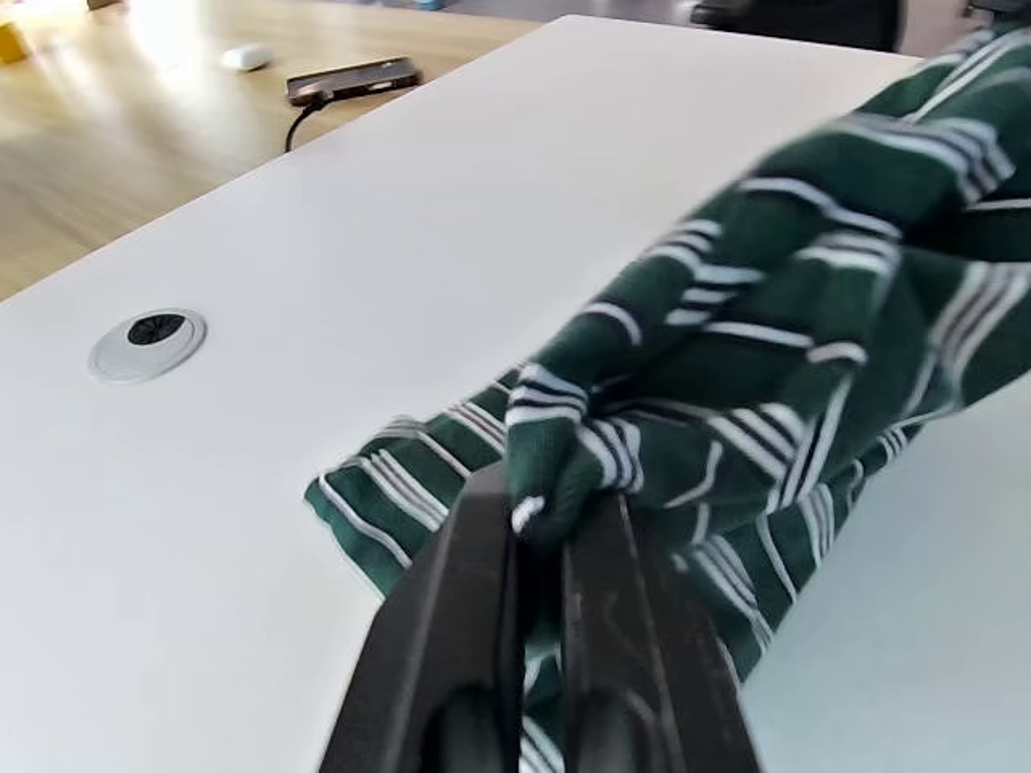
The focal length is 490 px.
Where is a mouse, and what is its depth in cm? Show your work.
Pixel: (248, 57)
Edges: (221, 57), (271, 57)
Size in the image = 271 - 221 = 50 px
Physical size ≈ 5.9 cm
Distance = focal length * physical size / size in the image = 490 * 5.9 / 50 = 57.8 cm
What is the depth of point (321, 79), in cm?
50.4
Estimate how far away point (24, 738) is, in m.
0.156
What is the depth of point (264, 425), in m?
0.231
